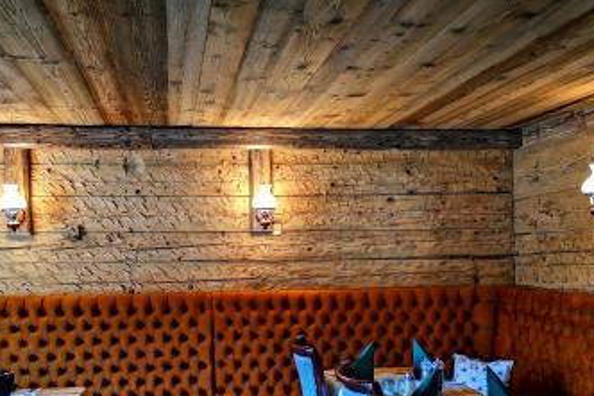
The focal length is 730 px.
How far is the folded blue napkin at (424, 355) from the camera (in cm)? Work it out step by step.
Edges: (417, 338), (419, 378)
Real size ≈ 21.4 cm
Size in the image = √((419 - 417)² + (378 - 338)²) = 40 px
Depth = focal length × real size / size in the image = 730 × 21.4 / 40 = 390.5 cm
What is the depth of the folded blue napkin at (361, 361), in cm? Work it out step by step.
Edges: (370, 341), (367, 380)
Real size ≈ 20.1 cm
Size in the image = √((370 - 367)² + (380 - 341)²) = 39 px
Depth = focal length × real size / size in the image = 730 × 20.1 / 39 = 376.2 cm
